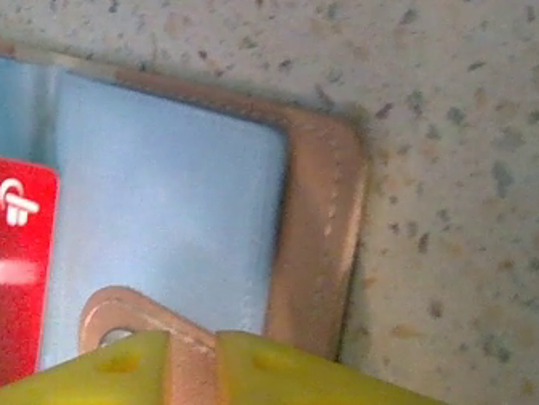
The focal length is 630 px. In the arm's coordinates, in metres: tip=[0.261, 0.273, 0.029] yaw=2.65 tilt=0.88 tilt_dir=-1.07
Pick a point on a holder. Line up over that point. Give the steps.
Holder: at (166, 201)
Where the gripper would land: (280, 327)
Offset right in the picture ~ -0.020 m
Offset up in the picture ~ 0.021 m
Picture right, in the arm's axes = (cos(yaw), sin(yaw)) = (cos(2.65), sin(2.65)) = (-0.882, 0.472)
Picture up, in the arm's axes = (-sin(yaw), cos(yaw)) = (-0.472, -0.882)
Move = offset right * picture right + offset up * picture up = -0.020 * (-0.882, 0.472) + 0.021 * (-0.472, -0.882) = (0.008, -0.028) m
New position = tip + move = (0.261, 0.273) + (0.008, -0.028) = (0.269, 0.245) m
Length of the move = sqrt(0.008**2 + (-0.028)**2) = 0.029 m
Already lined up (within 0.02 m)? 0.029 >= 0.02, so no
